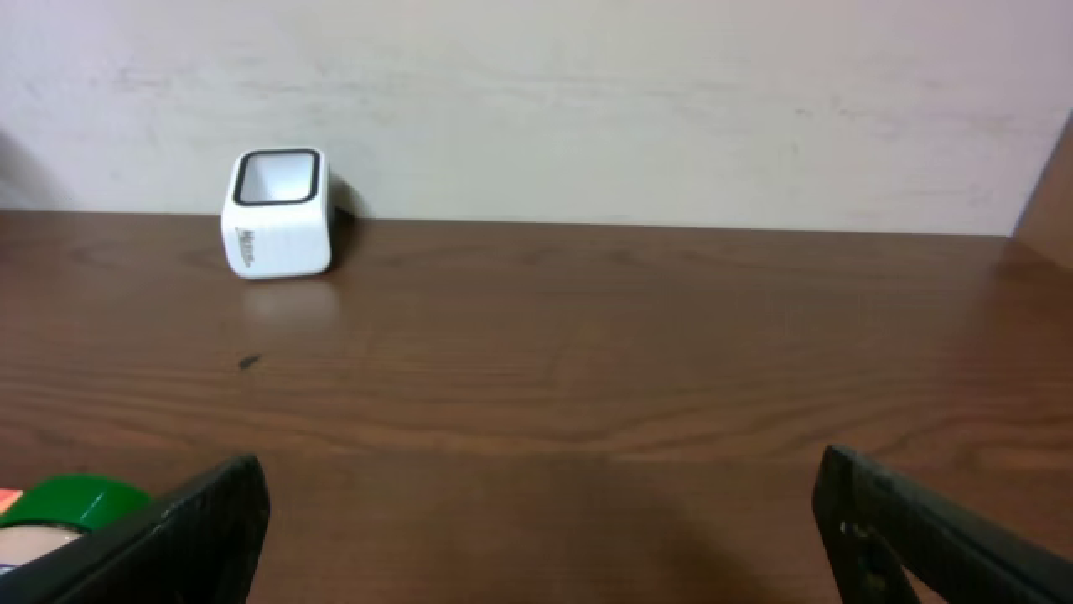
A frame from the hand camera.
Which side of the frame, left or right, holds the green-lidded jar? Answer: Left
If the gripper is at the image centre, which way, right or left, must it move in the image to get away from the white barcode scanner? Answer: Right
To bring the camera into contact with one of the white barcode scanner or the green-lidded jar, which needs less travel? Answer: The green-lidded jar
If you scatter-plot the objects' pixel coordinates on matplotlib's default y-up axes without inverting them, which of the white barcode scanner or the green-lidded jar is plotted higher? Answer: The green-lidded jar
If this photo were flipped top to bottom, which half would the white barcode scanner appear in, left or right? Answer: Left
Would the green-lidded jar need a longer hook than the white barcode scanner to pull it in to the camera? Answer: No
